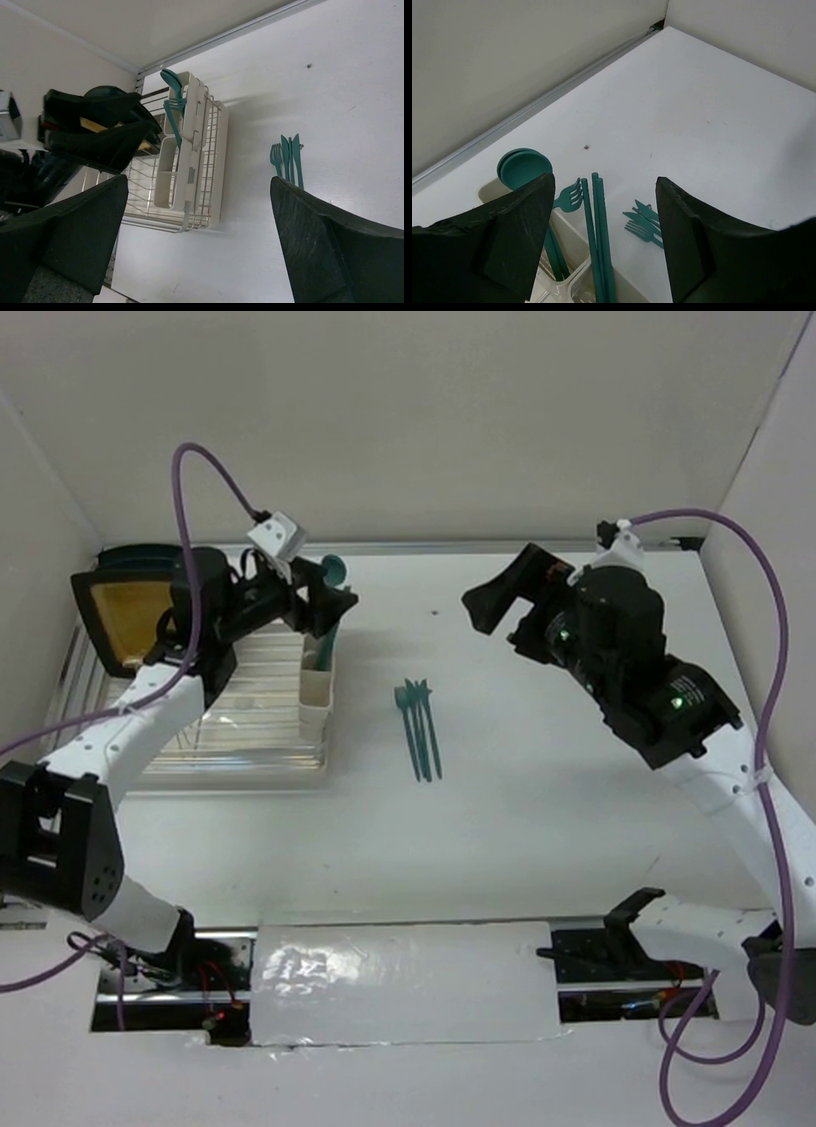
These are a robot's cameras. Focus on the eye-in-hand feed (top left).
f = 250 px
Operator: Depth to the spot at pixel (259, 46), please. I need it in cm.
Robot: 60.0 centimetres
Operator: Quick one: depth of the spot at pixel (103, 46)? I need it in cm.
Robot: 85.3 centimetres
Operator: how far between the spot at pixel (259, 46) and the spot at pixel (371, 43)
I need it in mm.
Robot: 241 millimetres
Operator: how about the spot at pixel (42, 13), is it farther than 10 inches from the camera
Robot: yes
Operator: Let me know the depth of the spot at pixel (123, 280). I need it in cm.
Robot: 69.8 centimetres
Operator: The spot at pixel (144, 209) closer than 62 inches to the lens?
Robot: yes
